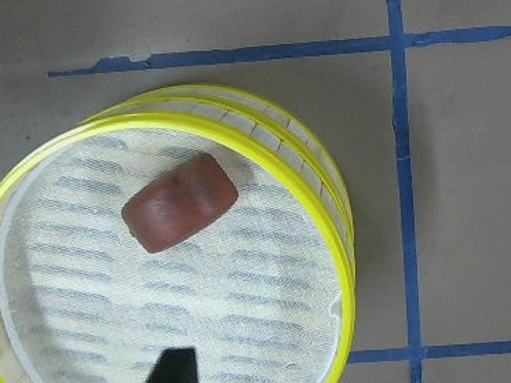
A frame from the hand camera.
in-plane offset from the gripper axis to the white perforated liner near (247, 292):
left 70 mm, then down 70 mm
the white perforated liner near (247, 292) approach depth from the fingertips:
229 mm
